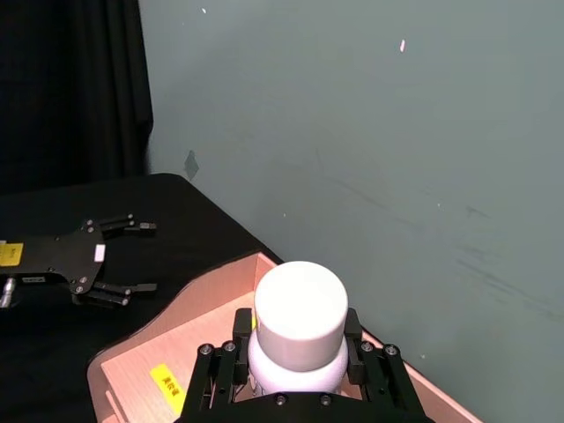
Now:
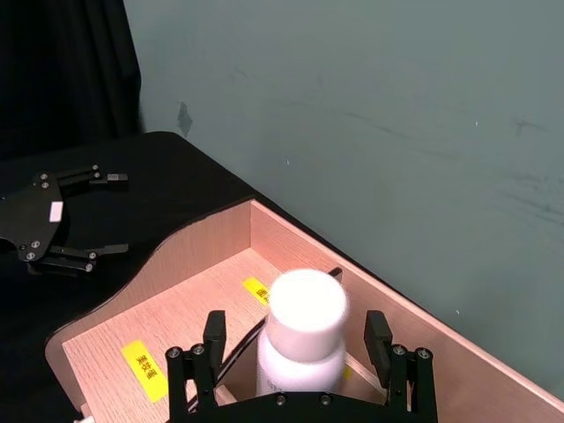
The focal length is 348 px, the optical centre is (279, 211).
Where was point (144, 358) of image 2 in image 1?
[169, 379]
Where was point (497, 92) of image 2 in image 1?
[453, 184]
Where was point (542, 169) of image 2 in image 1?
[485, 245]
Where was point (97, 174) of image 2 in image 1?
[132, 222]
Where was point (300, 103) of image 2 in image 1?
[300, 168]
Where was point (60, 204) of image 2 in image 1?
[103, 246]
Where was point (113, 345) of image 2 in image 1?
[143, 367]
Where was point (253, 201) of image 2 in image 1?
[260, 253]
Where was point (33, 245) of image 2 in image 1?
[82, 280]
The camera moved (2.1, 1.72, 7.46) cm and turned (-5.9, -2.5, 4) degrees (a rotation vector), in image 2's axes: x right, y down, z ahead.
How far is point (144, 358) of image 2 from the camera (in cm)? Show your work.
In image 1: (169, 379)
Lens distortion: small
Corrected for the turn = (169, 379) rotated by (5.9, 2.5, -4) degrees = (200, 341)
Shift in x = 200 - 144 = 56 px
Pixels from centre = 200 - 279 = -79 px
Depth = (focal length * move right - pixels from centre * move ahead) / shift = (348 * 2.1 - (-79) * 7.46) / 56 = (730.8 - (-589.34)) / 56 = 1320.14 / 56 = 23.6 cm
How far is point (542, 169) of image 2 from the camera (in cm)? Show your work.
In image 1: (485, 245)
Lens distortion: small
Corrected for the turn = (485, 245) rotated by (5.9, 2.5, -4) degrees = (506, 194)
Shift in x = 506 - 542 = -36 px
Pixels from centre = 506 - 279 = 227 px
Depth = (focal length * move right - pixels from centre * move ahead) / shift = (348 * 2.1 - 227 * 7.46) / (-36) = (730.8 - 1693.42) / (-36) = -962.62 / (-36) = 26.7 cm
